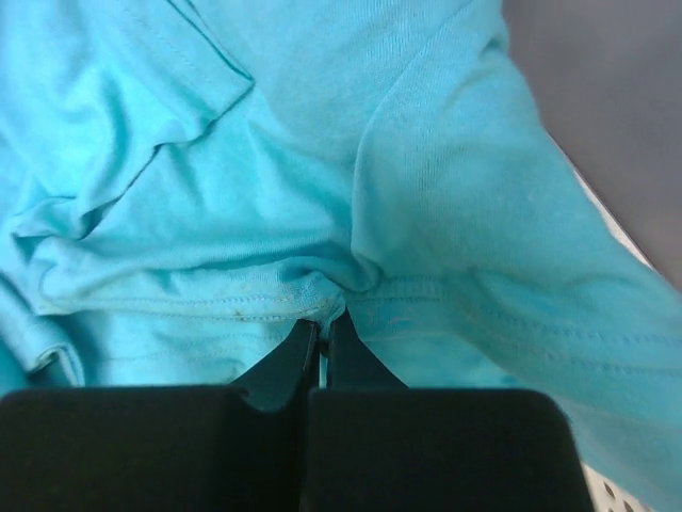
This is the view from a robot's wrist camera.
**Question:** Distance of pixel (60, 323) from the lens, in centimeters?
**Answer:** around 16.5 cm

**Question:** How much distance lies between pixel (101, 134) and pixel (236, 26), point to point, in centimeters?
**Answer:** around 6.9 cm

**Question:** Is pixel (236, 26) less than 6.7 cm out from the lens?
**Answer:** no

